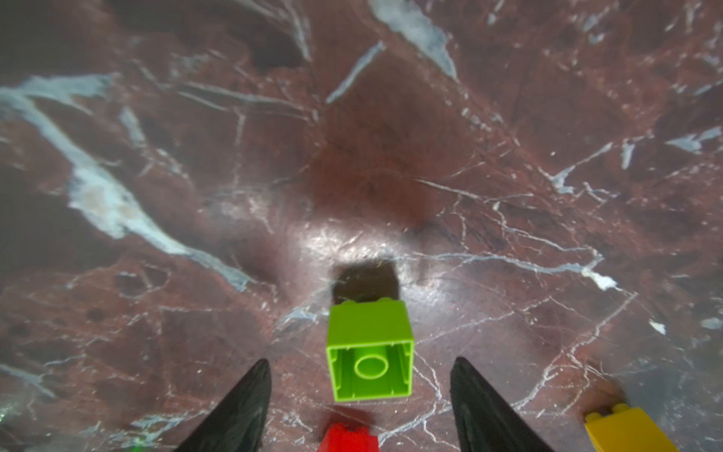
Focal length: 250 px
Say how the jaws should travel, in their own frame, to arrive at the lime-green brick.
0.3 centimeters right, then 1.2 centimeters up, then 0.2 centimeters forward.
